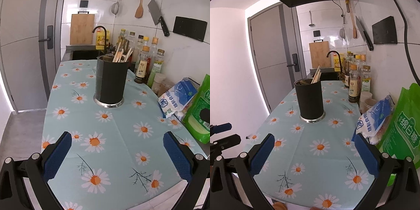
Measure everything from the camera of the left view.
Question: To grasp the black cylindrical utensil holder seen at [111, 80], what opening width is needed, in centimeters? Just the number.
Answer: 9.9

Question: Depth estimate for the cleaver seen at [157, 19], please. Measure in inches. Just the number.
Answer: 19.0

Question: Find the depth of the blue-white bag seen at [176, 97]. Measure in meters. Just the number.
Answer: 0.411

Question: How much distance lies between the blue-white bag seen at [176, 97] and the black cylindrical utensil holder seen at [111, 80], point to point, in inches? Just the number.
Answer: 10.4

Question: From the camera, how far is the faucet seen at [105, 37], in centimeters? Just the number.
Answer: 105.3

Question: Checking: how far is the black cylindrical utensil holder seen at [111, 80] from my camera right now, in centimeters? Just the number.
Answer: 35.7

